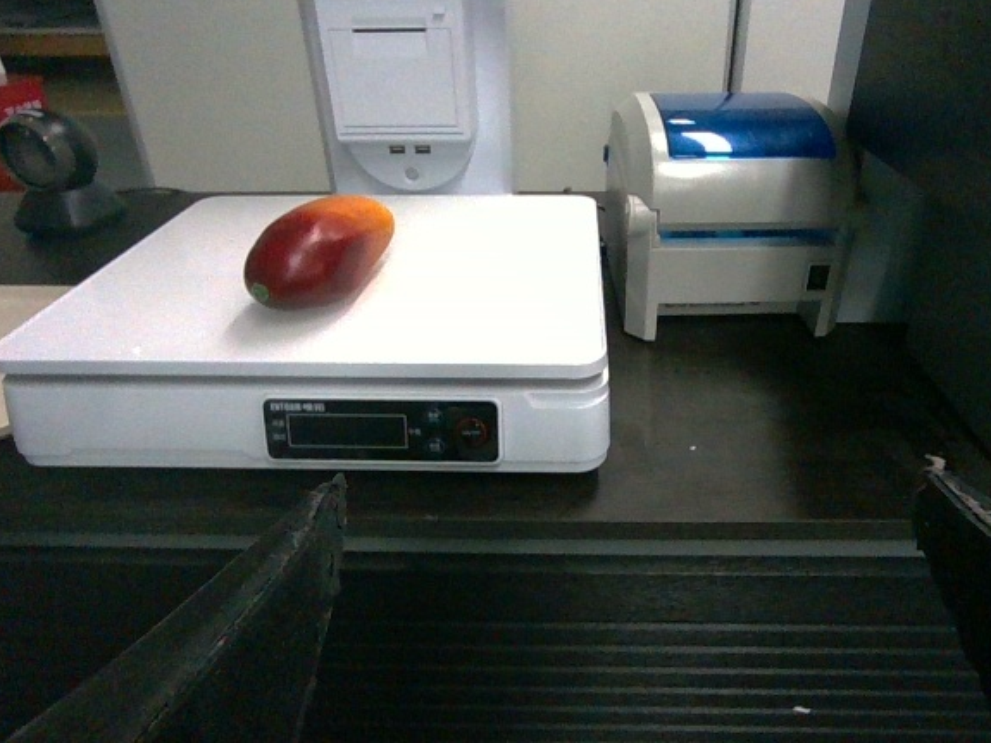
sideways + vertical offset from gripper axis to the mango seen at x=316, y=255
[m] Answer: 0.151 left, 0.084 down
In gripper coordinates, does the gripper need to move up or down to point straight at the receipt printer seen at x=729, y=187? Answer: down
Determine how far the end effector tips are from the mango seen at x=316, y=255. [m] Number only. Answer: 0.337
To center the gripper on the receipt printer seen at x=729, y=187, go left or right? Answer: right
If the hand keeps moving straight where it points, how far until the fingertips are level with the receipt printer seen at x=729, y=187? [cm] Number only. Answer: 41.7
